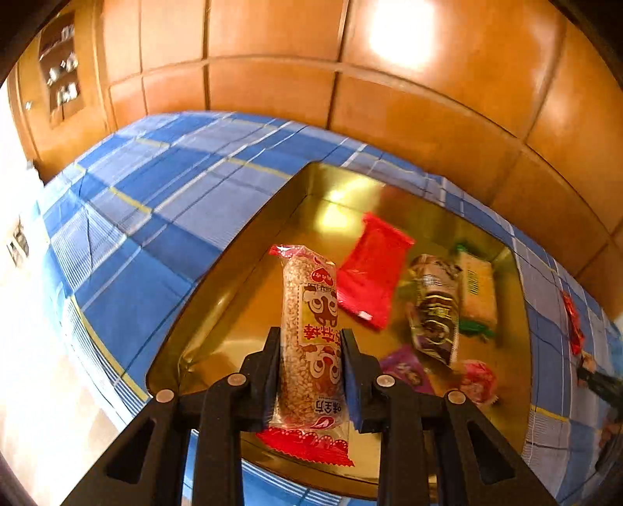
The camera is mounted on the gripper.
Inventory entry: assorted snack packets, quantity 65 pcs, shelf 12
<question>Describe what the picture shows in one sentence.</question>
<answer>A black gripper holds a long clear-and-red snack packet over a gold tray of colourful wrapped snacks, set on a blue checked cloth in front of brown panels.</answer>
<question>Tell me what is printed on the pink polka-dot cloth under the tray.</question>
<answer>The cloth under the tray isn't pink with polka dots; it is blue with a checked pattern.</answer>
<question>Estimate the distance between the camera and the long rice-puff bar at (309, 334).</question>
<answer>9.9 centimeters, roughly.</answer>
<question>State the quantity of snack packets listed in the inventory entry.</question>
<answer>The listed quantity is 65 pcs.</answer>
